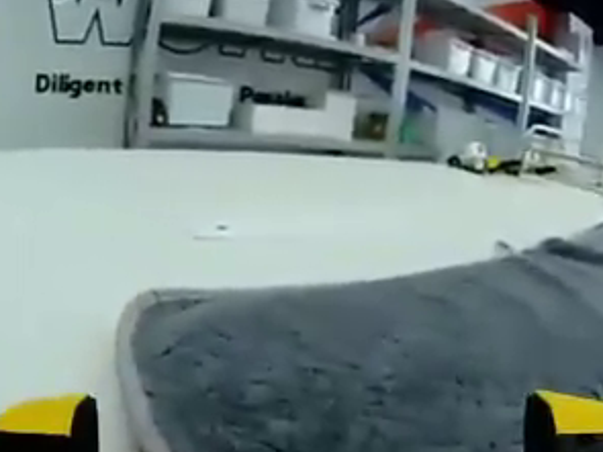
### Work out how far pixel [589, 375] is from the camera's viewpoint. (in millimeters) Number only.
188

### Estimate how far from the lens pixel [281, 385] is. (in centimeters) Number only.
16.6

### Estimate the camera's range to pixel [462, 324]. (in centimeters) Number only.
24.5

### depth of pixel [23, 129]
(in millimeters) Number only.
2079

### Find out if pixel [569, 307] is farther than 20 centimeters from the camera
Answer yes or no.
Yes

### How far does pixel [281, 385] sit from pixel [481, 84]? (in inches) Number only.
129.7

